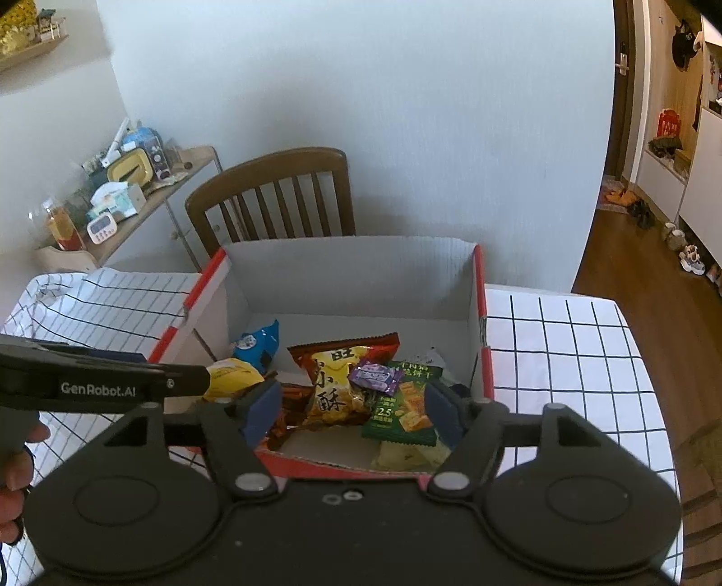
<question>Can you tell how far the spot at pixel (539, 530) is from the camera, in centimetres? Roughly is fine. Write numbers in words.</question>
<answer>Four centimetres.</answer>
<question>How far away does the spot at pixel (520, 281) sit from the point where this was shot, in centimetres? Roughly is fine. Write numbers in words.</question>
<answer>One hundred twenty centimetres.</answer>
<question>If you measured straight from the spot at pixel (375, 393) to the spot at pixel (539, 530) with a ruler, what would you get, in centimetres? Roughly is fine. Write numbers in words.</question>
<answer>Twenty-three centimetres.</answer>
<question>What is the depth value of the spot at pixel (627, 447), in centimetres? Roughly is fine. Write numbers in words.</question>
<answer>Twenty-three centimetres.</answer>
